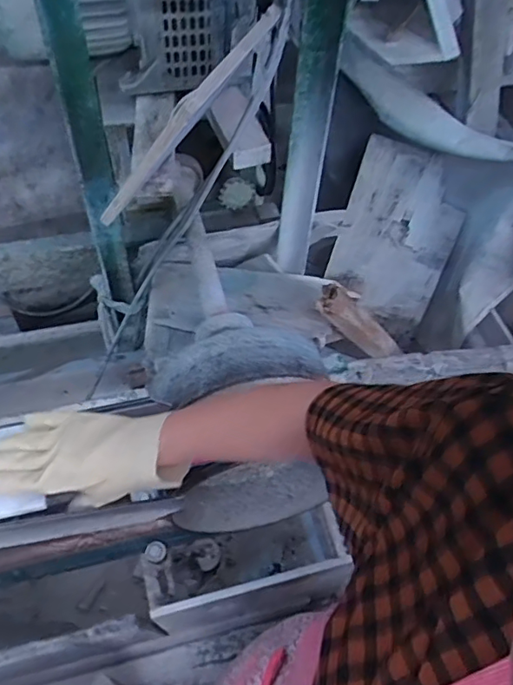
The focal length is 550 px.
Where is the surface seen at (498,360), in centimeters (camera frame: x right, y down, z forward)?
(56.6, 4.3, 129.4)

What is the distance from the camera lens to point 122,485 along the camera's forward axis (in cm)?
53.8

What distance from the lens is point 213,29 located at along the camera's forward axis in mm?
969

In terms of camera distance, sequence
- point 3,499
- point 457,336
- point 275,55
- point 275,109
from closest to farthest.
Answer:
1. point 3,499
2. point 275,55
3. point 275,109
4. point 457,336

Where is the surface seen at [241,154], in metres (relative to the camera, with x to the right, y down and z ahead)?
(-0.026, -0.327, 0.969)

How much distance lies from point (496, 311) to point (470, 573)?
1291 millimetres

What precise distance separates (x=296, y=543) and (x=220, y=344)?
815mm

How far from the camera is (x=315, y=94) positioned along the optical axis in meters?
0.90

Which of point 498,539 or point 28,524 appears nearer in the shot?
point 498,539

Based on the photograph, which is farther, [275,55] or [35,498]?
[275,55]

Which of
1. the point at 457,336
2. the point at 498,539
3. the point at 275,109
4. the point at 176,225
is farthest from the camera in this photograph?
the point at 457,336

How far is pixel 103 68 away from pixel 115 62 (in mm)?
28

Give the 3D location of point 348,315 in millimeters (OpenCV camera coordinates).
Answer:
(177, -52, 1069)

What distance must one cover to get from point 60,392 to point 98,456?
1.08m

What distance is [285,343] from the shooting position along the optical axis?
755 millimetres

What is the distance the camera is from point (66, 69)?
773 mm

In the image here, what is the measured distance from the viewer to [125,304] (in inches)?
43.42

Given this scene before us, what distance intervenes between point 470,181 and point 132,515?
47.75 inches

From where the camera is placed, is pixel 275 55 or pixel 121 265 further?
pixel 121 265

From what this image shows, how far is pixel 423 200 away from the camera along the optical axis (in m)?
1.50

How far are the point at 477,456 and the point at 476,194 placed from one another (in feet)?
4.38

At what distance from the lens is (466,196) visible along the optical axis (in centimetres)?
143.6

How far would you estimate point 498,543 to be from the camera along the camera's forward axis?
0.718 ft
